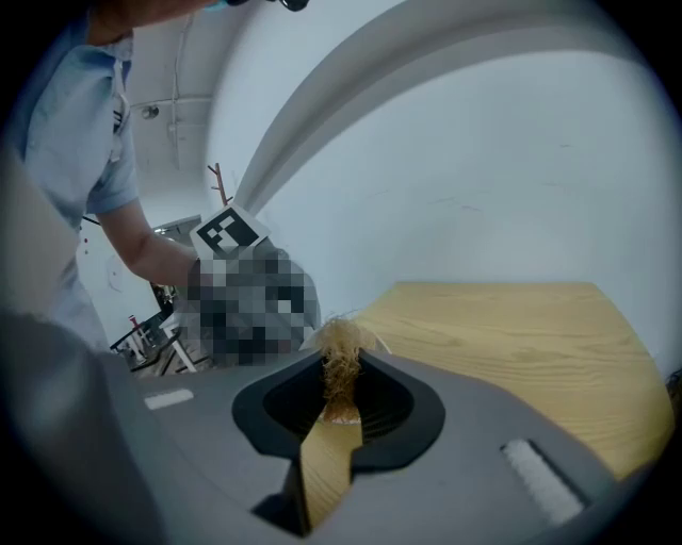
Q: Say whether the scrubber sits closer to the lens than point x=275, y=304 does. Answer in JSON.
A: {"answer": true}
